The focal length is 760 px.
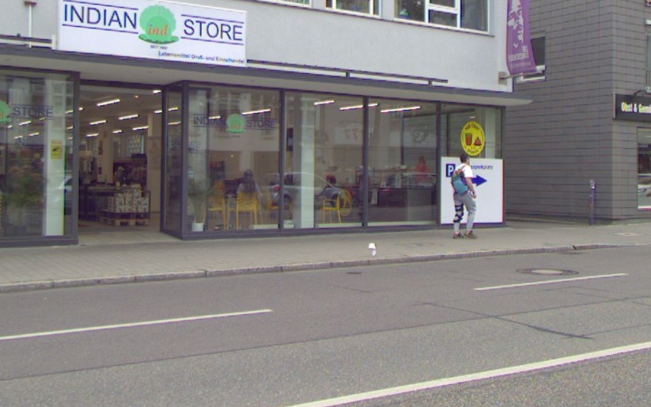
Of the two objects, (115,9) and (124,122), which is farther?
(124,122)

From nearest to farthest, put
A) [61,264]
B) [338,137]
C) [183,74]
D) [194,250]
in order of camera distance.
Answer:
1. [61,264]
2. [194,250]
3. [183,74]
4. [338,137]

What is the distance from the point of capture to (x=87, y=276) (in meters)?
9.84

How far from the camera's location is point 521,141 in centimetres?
2376

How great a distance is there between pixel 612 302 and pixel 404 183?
10322mm

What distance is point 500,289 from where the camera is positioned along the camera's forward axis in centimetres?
881

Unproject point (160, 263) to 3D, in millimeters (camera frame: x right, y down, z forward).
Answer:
(-2380, 809, 10717)

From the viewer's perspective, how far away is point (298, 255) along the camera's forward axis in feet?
39.3

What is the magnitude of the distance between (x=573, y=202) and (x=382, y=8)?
29.0ft

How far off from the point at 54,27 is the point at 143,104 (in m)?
10.2

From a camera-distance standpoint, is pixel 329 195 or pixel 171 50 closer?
pixel 171 50

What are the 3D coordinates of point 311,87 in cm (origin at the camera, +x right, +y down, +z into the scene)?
(-34, -245, 1655)

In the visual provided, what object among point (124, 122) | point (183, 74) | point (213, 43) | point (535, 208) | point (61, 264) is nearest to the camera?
point (61, 264)

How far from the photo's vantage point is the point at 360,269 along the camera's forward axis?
10728 mm

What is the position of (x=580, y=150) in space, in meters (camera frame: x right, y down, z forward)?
(7.20, -1.46, 22.06)

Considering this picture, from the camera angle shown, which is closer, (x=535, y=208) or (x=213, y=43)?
(x=213, y=43)

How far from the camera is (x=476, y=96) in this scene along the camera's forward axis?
1855 cm

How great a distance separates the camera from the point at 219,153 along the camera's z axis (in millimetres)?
25073

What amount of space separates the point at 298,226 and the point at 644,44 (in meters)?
13.2

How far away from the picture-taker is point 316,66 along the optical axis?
15.9 meters

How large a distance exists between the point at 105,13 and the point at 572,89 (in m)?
14.7

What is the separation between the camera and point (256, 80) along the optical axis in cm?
1522

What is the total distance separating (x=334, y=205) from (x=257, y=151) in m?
5.58
